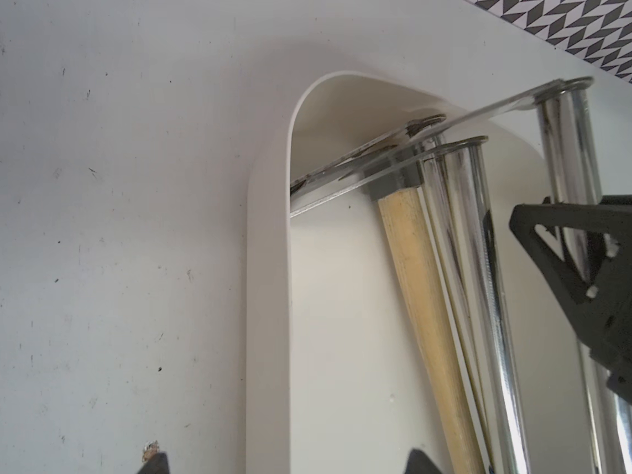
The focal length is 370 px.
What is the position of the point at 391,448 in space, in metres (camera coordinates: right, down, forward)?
(0.055, 0.153, 0.300)

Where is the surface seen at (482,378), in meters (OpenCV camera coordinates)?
(0.113, 0.093, 0.284)

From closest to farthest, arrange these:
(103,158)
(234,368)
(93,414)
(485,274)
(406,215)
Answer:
(93,414), (103,158), (234,368), (485,274), (406,215)

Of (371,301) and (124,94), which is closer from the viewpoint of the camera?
(124,94)

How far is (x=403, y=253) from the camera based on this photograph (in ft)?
0.997

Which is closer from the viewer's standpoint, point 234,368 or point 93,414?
point 93,414

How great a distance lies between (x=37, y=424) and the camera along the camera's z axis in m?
0.169

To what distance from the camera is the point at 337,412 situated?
0.276 metres

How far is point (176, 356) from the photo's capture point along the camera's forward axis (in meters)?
0.216

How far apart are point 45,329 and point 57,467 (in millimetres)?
66

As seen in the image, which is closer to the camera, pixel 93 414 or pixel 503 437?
pixel 93 414

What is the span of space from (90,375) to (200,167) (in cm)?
13.8

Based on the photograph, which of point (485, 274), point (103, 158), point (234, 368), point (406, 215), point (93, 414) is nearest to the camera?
point (93, 414)

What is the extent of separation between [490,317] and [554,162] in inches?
4.13

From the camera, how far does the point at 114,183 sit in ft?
0.689

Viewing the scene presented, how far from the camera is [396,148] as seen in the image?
0.254 m

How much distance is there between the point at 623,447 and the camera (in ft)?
0.711

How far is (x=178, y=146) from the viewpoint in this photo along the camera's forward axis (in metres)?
0.238

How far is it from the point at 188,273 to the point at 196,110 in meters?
0.108

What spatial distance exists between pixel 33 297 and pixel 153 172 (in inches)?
3.80

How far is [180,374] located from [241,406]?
0.046 m

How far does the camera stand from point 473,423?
0.297 metres

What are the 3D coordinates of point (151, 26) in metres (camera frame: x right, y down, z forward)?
(-0.114, -0.137, 0.241)
